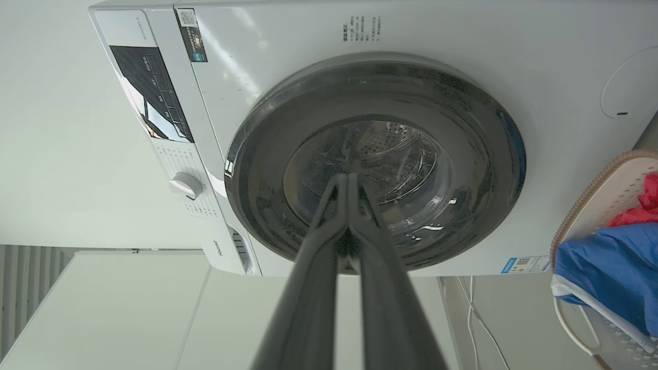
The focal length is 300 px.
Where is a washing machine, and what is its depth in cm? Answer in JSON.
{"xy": [454, 80], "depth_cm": 35.3}
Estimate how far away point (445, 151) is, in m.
0.46
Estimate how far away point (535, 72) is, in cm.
39.9
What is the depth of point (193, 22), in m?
0.36
